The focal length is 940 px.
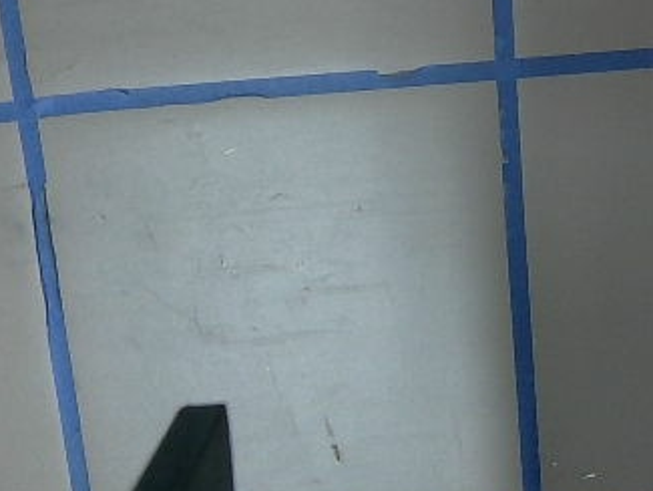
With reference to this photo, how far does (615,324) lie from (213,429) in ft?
1.231

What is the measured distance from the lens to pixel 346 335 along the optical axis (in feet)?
1.613

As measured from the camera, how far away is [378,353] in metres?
0.491

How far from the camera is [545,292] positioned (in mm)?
474

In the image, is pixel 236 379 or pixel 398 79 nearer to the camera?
pixel 398 79

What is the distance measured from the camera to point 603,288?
470mm

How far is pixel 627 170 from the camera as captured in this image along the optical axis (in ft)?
1.495

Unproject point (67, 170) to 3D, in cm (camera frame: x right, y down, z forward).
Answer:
(-12.9, -3.8, 49.0)

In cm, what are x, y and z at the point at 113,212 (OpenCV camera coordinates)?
(-10.6, -1.7, 49.2)

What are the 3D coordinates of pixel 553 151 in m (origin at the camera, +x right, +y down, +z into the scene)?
(0.113, -0.046, 0.458)

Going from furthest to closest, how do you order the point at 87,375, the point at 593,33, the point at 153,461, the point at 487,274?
the point at 87,375 → the point at 487,274 → the point at 593,33 → the point at 153,461

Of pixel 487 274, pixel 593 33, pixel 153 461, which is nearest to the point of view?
pixel 153 461

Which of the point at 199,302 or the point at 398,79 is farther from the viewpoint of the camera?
the point at 199,302

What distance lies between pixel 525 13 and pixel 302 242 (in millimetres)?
160

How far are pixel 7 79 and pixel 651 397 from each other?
0.364 m

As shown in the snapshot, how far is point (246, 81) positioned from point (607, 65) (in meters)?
0.179

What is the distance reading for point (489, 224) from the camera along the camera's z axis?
0.470 m

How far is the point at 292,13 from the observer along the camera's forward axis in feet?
1.505

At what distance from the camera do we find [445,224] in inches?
18.61

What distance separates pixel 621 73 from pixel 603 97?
0.015 metres

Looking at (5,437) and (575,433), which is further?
(5,437)

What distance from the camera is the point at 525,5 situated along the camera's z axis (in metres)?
0.444

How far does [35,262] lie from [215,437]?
15.32 inches
